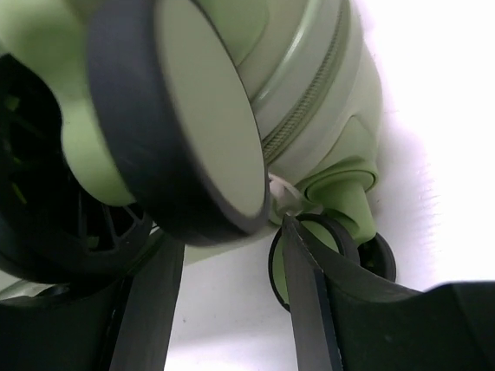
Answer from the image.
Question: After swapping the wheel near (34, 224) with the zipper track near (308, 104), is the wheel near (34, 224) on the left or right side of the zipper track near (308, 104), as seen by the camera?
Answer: right

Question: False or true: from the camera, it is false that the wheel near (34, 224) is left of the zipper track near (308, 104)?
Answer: false

